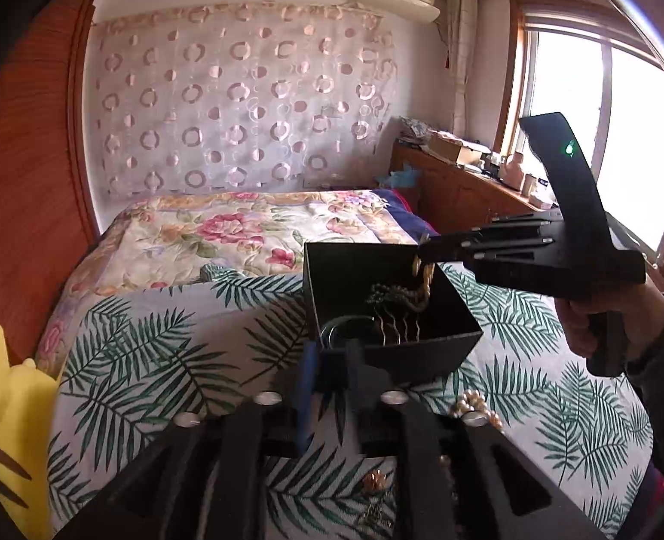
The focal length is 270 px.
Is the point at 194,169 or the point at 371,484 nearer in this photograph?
the point at 371,484

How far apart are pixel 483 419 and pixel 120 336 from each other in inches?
11.30

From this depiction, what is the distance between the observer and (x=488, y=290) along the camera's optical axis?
31.9 centimetres

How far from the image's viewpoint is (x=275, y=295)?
0.889ft

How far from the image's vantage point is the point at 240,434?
0.059 metres

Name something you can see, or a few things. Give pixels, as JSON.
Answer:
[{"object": "silver bangle", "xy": [346, 326]}, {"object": "twisted gold-and-pearl rope necklace", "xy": [428, 277]}]

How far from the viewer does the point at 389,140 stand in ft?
6.611

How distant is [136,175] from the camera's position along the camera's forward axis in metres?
1.457

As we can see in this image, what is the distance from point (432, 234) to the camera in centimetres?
110.7

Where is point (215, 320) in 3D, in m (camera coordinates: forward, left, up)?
(0.232, 0.111, -0.047)

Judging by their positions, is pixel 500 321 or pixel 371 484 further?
pixel 500 321

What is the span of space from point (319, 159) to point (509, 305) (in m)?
1.893

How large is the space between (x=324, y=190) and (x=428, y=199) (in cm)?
82.3

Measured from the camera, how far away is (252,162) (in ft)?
5.834

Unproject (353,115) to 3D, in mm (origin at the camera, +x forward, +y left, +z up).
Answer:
(1783, -169, 1194)

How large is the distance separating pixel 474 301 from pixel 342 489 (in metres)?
0.263

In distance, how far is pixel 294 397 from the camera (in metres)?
0.079

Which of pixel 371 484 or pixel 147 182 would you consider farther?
pixel 147 182
